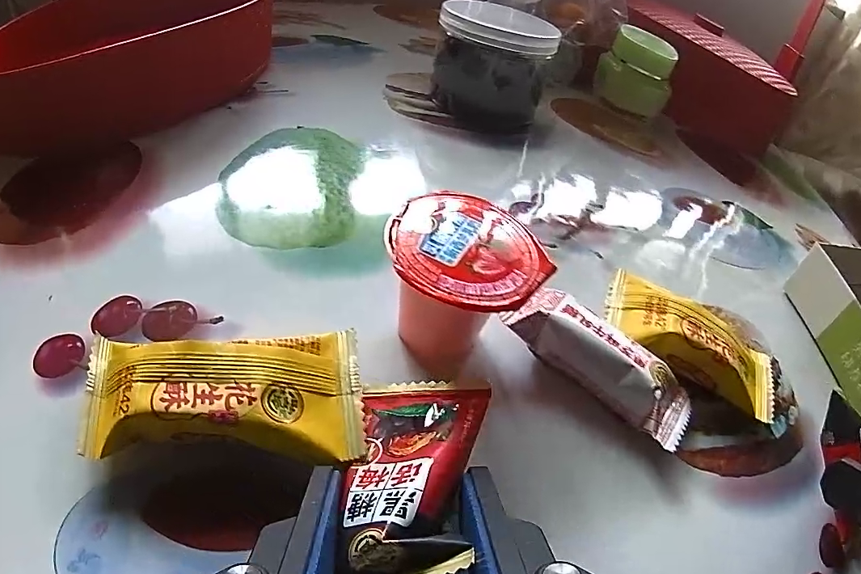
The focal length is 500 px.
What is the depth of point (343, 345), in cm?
14.4
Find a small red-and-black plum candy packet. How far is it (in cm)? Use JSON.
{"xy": [406, 483], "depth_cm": 11.0}
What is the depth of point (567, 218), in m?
0.216
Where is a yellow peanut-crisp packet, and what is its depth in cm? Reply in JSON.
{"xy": [220, 397], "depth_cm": 12.1}
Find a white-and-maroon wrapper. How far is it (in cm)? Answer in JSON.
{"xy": [599, 355], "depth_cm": 14.9}
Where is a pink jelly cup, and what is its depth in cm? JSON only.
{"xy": [447, 298], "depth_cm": 12.2}
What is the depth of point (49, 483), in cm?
11.7
